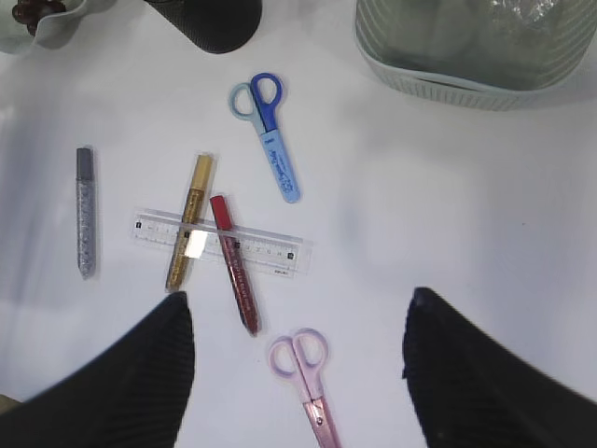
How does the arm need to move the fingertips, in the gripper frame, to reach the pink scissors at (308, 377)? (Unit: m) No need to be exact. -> 0.01 m right, 0.22 m down and 0.19 m forward
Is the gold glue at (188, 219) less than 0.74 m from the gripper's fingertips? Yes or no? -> Yes
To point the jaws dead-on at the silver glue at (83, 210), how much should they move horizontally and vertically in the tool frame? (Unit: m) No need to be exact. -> 0.20 m left and 0.12 m down
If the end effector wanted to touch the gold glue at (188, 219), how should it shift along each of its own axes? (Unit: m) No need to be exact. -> 0.09 m left, 0.11 m down and 0.28 m forward
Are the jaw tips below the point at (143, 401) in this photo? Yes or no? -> No
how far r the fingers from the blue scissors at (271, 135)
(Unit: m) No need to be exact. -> 0.31 m
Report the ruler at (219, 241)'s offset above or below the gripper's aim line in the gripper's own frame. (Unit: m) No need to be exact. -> 0.13 m down
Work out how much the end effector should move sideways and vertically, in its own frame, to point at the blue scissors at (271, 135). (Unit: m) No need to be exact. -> 0.02 m left and 0.04 m down
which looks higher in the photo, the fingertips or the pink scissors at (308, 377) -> The fingertips
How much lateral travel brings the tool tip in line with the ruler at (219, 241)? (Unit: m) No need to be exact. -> 0.06 m left
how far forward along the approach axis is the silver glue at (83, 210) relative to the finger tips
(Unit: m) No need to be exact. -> 0.32 m
